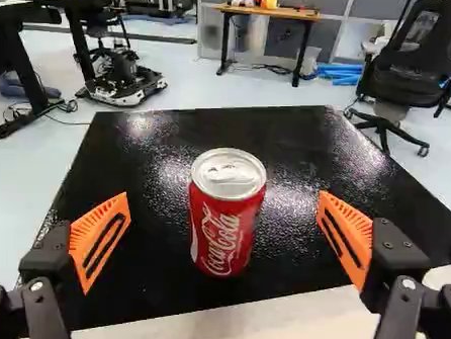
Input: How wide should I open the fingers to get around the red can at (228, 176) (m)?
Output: Just about 0.047 m.
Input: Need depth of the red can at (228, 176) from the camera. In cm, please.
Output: It's 17.1 cm away.
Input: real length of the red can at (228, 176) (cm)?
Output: 11.2 cm or so.
